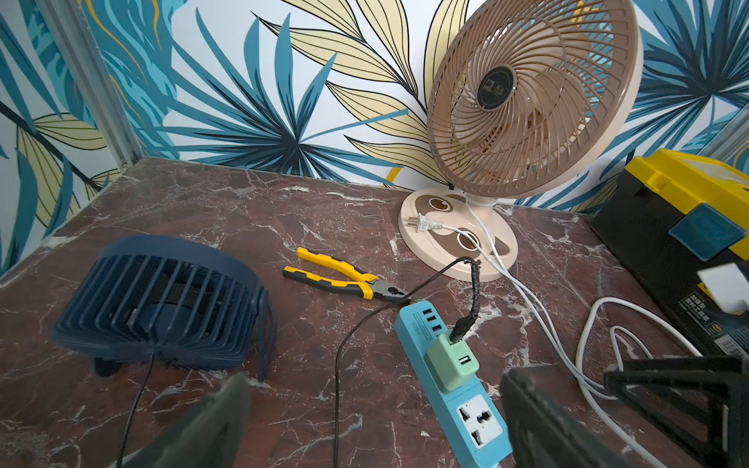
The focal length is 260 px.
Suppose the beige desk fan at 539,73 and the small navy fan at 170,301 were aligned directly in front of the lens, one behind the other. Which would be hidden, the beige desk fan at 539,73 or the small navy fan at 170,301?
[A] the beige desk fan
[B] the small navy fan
A
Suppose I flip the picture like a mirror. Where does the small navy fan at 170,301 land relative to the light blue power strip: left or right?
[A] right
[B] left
A
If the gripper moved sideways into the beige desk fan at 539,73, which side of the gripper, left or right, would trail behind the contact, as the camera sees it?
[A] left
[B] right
A
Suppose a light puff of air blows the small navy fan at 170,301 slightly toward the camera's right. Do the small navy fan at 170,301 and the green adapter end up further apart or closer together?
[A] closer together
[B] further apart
A
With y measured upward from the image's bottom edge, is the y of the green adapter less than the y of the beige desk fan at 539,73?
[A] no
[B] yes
B
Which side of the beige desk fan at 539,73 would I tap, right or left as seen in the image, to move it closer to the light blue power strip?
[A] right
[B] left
A
